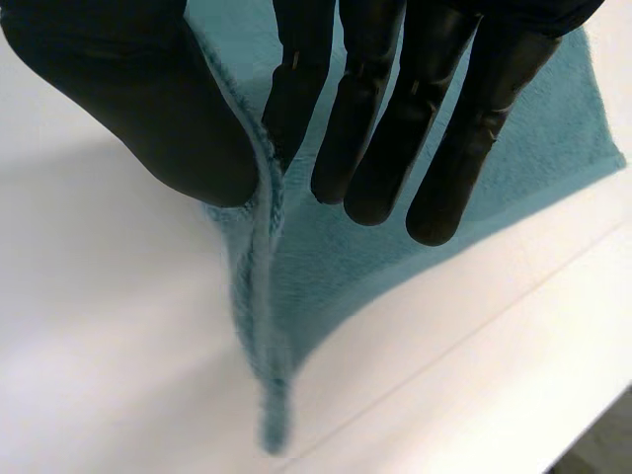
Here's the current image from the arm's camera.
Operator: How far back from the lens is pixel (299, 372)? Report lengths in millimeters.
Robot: 248
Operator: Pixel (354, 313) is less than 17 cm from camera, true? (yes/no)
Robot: no
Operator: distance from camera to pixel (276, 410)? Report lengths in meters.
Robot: 0.24
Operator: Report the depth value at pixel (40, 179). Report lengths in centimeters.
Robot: 19
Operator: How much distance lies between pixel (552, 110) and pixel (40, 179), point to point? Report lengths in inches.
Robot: 14
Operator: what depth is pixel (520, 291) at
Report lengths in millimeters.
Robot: 298
